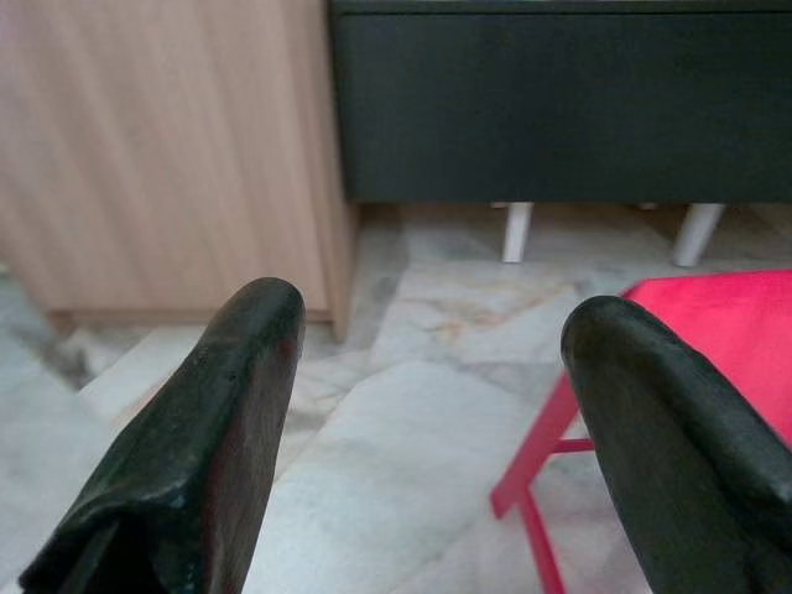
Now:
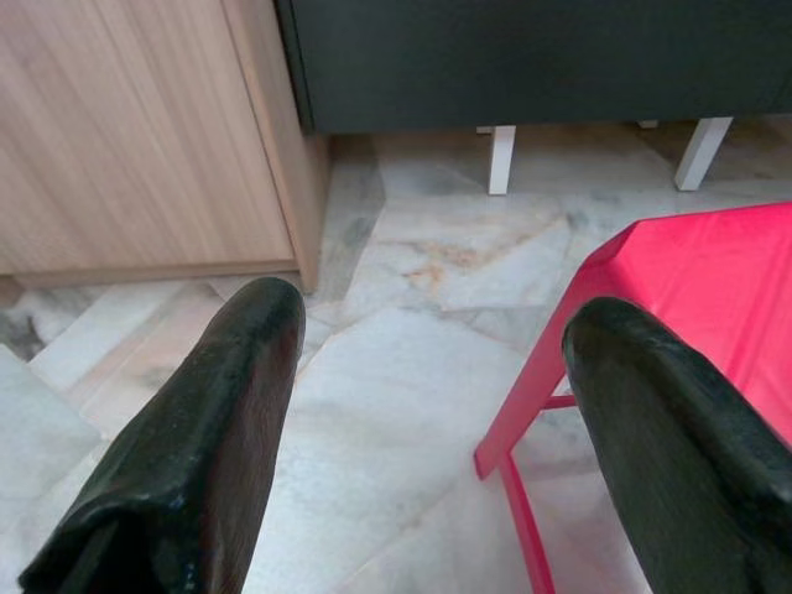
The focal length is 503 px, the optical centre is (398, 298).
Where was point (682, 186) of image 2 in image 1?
[679, 262]
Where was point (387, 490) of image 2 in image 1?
[411, 525]
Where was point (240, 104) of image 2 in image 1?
[303, 173]
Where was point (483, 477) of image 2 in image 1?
[500, 516]
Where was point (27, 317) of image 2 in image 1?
[78, 351]
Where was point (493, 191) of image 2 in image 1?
[507, 259]
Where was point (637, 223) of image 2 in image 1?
[638, 282]
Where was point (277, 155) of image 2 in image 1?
[327, 217]
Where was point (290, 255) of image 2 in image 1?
[326, 306]
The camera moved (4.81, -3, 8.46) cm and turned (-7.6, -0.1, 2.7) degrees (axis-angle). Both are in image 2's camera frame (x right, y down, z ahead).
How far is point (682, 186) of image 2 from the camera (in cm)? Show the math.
Match in image 1: (679, 262)
Lens distortion: small
Corrected for the turn = (679, 262) rotated by (7.6, 0.1, -2.7) degrees = (682, 180)
Disparity in y = 180 - 186 = -6 px, too small to triangulate
Depth ~ 104.0 cm
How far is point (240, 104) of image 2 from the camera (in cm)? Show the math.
Match in image 1: (303, 173)
Lens distortion: small
Corrected for the turn = (303, 173) rotated by (7.6, 0.1, -2.7) degrees = (292, 104)
Disparity in x = 292 - 240 = 52 px
Pixels from centre = 292 - 398 = -106 px
Depth = (focal length * move right - pixels from centre * move ahead) / disparity = (503 * 4.81 - (-106) * 8.46) / 52 = (2419.43 - (-896.76)) / 52 = 3316.19 / 52 = 63.8 cm
